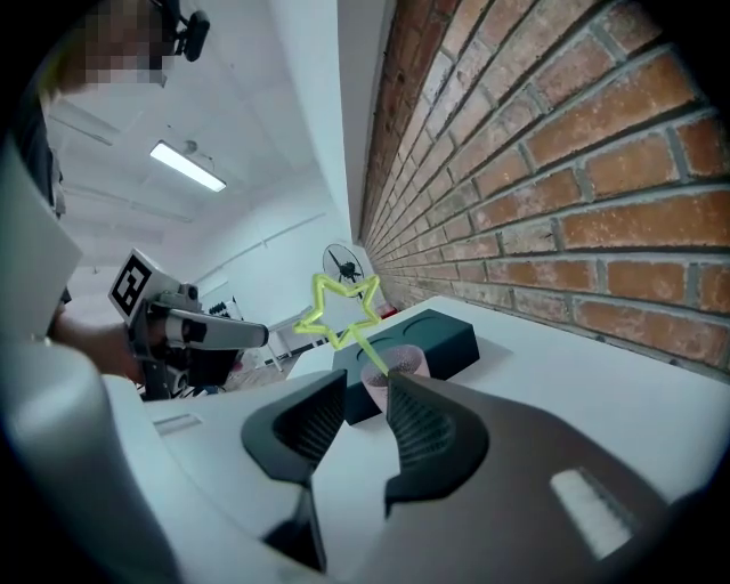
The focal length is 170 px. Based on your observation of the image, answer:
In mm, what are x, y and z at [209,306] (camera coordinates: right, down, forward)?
(-3336, 361, 2860)

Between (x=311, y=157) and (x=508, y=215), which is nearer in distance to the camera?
(x=508, y=215)

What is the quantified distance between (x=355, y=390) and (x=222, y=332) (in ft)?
0.586

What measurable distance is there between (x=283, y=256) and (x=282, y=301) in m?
0.804

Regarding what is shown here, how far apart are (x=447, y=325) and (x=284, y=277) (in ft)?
9.896

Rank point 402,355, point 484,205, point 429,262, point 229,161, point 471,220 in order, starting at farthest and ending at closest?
point 229,161 > point 429,262 > point 471,220 > point 484,205 > point 402,355

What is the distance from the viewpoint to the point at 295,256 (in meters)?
2.802

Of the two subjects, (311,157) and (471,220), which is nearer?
(471,220)

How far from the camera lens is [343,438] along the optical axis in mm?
201

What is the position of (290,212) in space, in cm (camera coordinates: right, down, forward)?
(-135.0, -133.7, 271.2)

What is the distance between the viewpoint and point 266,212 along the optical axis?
8.771 feet

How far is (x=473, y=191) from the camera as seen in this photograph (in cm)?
28.3

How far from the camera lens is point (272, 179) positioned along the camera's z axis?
2.607 m

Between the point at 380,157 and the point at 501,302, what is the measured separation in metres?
0.699

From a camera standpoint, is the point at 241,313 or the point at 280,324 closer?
the point at 280,324

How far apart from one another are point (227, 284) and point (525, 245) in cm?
400.8

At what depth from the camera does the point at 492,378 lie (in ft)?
0.646

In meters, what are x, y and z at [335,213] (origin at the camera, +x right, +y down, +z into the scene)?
(-0.542, -1.291, 2.777)

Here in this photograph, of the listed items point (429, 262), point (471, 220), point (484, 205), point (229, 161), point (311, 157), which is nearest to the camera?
point (484, 205)

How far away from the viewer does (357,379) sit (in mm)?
230

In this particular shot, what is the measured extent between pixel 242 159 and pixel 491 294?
3231 millimetres

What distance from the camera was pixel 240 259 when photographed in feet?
8.944

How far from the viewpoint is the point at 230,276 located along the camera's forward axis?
2.745m
